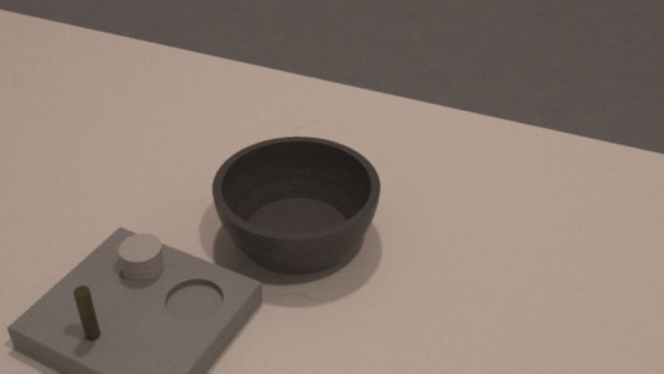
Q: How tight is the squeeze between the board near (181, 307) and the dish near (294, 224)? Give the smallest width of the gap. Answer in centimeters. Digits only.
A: 1.0
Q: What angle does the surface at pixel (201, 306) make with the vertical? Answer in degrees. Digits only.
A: 90
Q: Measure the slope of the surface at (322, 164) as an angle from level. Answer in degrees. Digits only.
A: 75
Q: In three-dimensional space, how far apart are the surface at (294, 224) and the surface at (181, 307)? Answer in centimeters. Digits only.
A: 7.4
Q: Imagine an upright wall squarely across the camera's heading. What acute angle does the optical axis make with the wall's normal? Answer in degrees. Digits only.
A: 38
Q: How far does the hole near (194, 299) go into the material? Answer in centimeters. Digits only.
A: 0.3
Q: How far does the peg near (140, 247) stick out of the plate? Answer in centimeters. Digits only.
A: 1.2
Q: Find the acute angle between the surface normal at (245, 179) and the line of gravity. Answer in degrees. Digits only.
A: 73
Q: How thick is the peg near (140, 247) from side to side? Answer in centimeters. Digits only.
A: 1.8
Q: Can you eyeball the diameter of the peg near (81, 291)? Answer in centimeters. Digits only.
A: 0.6
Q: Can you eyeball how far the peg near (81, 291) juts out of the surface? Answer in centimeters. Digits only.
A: 2.4
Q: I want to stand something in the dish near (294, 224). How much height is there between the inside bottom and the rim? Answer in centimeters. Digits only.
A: 2.8
